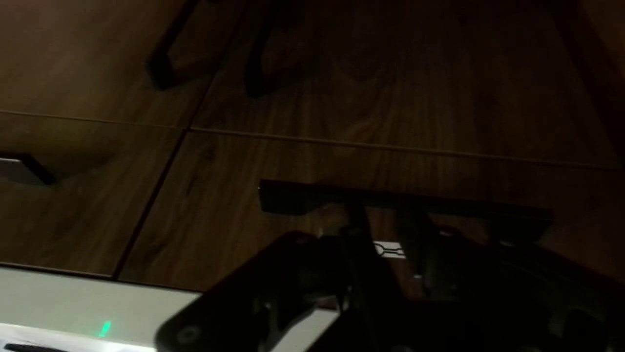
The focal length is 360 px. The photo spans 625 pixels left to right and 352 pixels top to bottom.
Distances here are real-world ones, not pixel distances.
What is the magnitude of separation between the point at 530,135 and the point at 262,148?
0.865ft

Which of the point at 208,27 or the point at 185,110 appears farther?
the point at 208,27

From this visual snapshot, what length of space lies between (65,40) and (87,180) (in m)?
0.255

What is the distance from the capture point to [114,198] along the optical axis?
0.307 m

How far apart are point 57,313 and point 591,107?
516 millimetres

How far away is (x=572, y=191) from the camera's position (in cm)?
31.1

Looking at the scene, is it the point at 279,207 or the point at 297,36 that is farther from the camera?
the point at 297,36

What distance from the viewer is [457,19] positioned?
1.627ft

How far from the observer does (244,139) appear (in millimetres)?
352

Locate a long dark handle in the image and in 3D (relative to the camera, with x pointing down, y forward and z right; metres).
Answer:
(293,198), at (0.016, 0.283, -0.017)

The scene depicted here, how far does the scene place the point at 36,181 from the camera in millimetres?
311

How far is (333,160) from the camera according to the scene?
0.334 meters

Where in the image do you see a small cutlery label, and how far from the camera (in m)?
(388, 249), 0.275 m

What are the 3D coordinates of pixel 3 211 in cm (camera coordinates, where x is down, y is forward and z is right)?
(2.9, 30.1, -26.1)

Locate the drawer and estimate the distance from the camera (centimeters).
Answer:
[219,195], 30.9 centimeters

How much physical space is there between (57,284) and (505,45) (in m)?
0.530

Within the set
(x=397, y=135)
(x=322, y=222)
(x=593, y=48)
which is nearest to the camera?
(x=322, y=222)

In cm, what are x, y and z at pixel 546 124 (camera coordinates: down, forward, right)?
(-5.3, 36.4, 23.5)

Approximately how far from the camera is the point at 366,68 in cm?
42.5

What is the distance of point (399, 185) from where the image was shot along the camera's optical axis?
1.035ft
